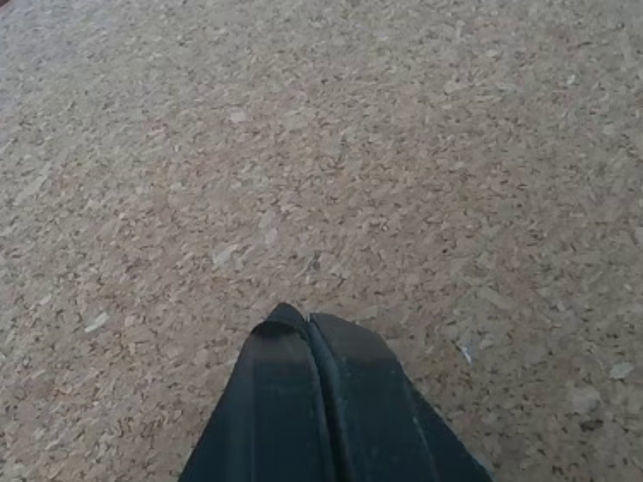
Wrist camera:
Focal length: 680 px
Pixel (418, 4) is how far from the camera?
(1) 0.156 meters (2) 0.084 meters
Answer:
(1) 0.156 meters
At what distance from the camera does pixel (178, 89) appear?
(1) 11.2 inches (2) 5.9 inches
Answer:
(2) 5.9 inches
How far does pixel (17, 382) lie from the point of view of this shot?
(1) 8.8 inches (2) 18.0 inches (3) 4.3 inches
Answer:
(3) 4.3 inches
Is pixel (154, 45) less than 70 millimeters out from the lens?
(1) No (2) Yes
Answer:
(1) No
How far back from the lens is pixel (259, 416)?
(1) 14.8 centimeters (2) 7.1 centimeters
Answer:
(2) 7.1 centimeters
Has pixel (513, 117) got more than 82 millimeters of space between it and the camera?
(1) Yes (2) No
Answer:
(1) Yes
